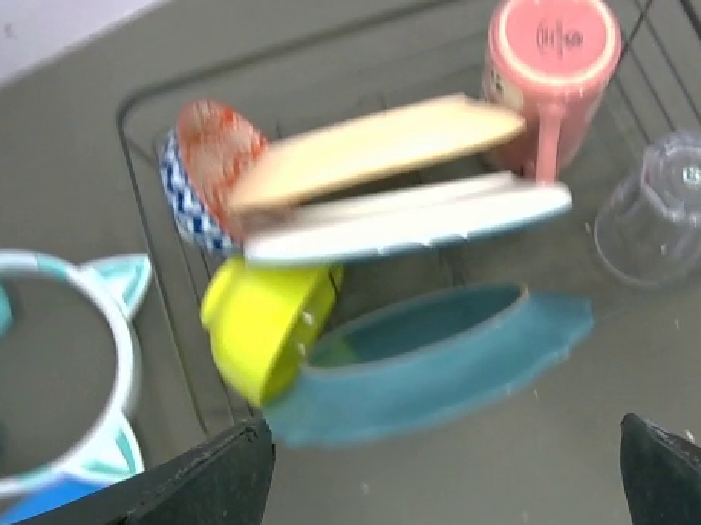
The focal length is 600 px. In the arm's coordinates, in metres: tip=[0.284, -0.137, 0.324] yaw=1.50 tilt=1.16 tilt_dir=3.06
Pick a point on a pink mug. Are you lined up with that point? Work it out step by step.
Pink mug: pixel (556, 37)
Spot straight below the gripper: (441, 496)
Gap right in the picture ~ 0.072 m
Gap up in the picture ~ 0.276 m
Picture right, in the arm's axes = (cos(yaw), sin(yaw)) = (cos(1.50), sin(1.50)) = (0.071, 0.997)
Picture up, in the arm's axes = (-sin(yaw), cos(yaw)) = (-0.997, 0.071)
Move = gap right * picture right + gap up * picture up = 0.072 * (0.071, 0.997) + 0.276 * (-0.997, 0.071) = (-0.270, 0.091) m
New position = tip + move = (0.284, -0.137) + (-0.270, 0.091) = (0.014, -0.046) m
Distance to move = sqrt((-0.270)**2 + 0.091**2) = 0.285 m
Lined up (within 0.02 m)? 0.285 >= 0.02, so no
